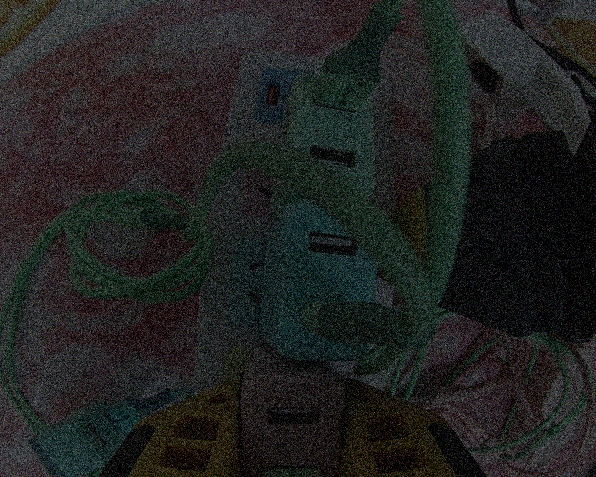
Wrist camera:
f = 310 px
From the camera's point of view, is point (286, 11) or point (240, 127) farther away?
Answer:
Point (286, 11).
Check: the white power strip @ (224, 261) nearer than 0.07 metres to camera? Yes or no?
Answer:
No.
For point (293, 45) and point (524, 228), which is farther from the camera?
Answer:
Point (293, 45).
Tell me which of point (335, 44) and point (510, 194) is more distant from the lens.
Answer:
Point (335, 44).
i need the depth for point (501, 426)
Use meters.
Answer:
Around 0.149 metres.
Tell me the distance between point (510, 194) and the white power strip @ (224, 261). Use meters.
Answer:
Around 0.099 metres.
